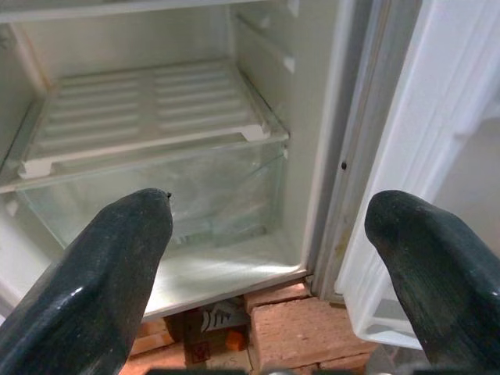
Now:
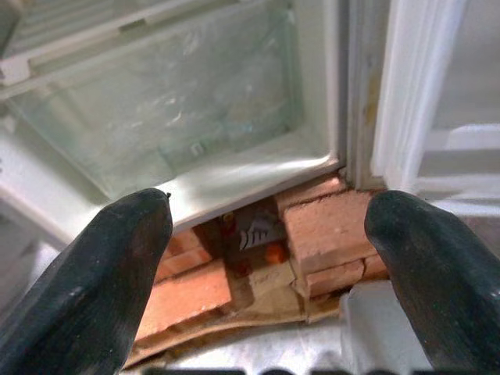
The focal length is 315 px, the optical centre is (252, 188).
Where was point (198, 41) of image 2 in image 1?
[205, 163]
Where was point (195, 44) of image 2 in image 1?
[202, 164]
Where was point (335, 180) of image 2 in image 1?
[301, 285]
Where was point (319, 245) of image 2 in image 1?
[282, 350]
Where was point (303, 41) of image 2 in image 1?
[292, 174]
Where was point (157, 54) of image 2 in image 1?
[167, 168]
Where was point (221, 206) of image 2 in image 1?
[196, 300]
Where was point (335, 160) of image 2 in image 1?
[304, 270]
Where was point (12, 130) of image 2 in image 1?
[12, 213]
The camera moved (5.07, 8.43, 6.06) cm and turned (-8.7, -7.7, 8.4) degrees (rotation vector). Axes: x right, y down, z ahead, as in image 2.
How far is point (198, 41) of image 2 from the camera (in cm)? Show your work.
Match in image 1: (205, 163)
Lens distortion: small
Without the rotation = (205, 163) rotated by (8.7, 7.7, -8.4) degrees = (240, 119)
Shift in y = 119 − 41 = 78 px
Pixels from centre = 119 − 188 = -69 px
Depth = (focal length × move down − pixels from centre × move ahead) ÷ shift = (315 × 8.43 − (-69) × 6.06) ÷ 78 = (2655.45 − (-418.14)) ÷ 78 = 3073.59 ÷ 78 = 39.4 cm
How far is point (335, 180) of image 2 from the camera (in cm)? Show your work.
Match in image 1: (301, 285)
Lens distortion: small
Without the rotation = (301, 285) rotated by (8.7, 7.7, -8.4) degrees = (353, 226)
Shift in y = 226 − 180 = 46 px
Pixels from centre = 226 − 188 = 38 px
Depth = (focal length × move down − pixels from centre × move ahead) ÷ shift = (315 × 8.43 − 38 × 6.06) ÷ 46 = (2655.45 − 230.28) ÷ 46 = 2425.17 ÷ 46 = 52.7 cm
